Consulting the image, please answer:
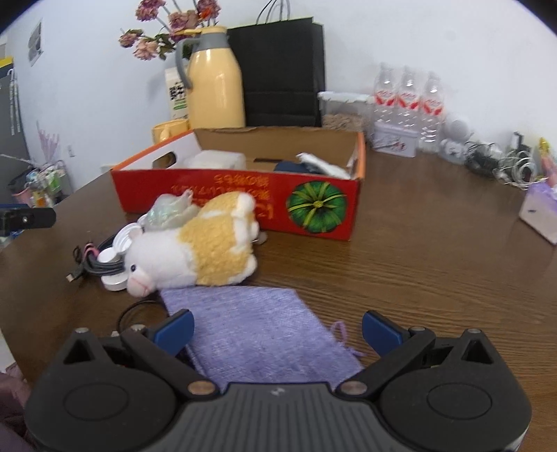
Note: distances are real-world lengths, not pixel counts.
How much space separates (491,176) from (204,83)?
0.72 m

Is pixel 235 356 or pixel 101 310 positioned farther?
pixel 101 310

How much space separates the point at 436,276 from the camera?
22.1cm

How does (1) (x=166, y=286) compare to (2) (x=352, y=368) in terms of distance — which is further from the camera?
(1) (x=166, y=286)

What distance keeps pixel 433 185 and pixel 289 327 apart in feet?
1.27

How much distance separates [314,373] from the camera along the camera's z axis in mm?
148

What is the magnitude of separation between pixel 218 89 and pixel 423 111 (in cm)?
49.4

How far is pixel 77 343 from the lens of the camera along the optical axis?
0.07 metres

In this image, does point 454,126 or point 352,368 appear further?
point 454,126

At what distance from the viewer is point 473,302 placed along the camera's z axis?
190 mm

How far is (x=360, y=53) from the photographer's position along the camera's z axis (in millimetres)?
510

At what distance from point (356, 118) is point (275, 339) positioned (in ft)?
1.75

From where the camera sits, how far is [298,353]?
0.16 meters

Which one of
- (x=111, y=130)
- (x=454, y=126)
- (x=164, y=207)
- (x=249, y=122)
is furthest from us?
(x=111, y=130)

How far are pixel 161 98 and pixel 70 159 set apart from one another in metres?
1.07

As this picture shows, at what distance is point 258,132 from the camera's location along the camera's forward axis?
1.440 feet

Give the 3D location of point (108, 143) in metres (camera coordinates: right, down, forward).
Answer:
(-0.880, -0.562, 1.045)

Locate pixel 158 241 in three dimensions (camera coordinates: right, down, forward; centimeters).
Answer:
(-9.9, -0.8, 19.7)

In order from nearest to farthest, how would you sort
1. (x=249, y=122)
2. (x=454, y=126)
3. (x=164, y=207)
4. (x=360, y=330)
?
(x=360, y=330)
(x=164, y=207)
(x=454, y=126)
(x=249, y=122)

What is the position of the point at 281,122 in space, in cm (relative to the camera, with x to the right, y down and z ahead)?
(0.6, -33.1, 60.7)

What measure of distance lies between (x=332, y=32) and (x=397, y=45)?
176 mm

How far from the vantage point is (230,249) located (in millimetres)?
189

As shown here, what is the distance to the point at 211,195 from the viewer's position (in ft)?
0.91
